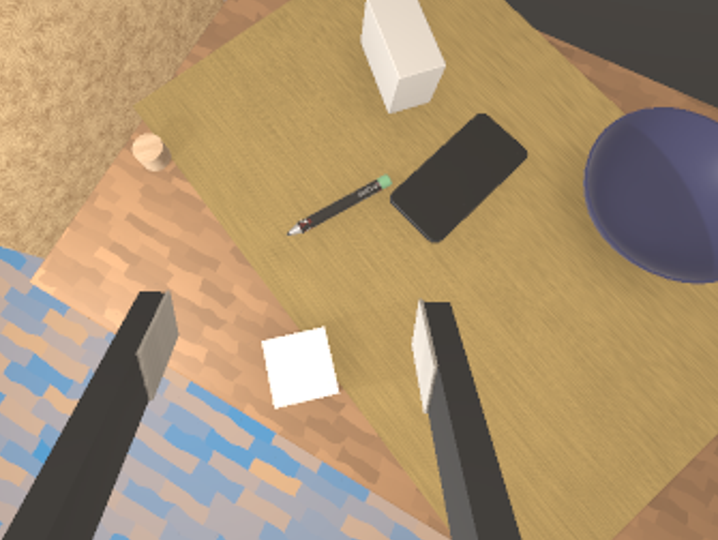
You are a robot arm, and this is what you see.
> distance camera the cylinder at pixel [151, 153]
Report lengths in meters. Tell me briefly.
Depth: 0.468 m.
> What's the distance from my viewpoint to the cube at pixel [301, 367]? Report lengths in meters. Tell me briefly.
0.424 m.
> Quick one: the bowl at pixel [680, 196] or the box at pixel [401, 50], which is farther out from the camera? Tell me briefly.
The bowl is deeper.
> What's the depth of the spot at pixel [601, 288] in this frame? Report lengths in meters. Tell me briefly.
0.517 m.
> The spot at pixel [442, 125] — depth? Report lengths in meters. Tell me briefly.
Its depth is about 0.529 m.
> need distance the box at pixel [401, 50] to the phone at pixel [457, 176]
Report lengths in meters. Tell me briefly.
0.147 m
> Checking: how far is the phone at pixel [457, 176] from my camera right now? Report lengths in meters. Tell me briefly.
Depth: 0.513 m.
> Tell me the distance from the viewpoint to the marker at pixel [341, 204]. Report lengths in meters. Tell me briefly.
Close to 0.493 m.
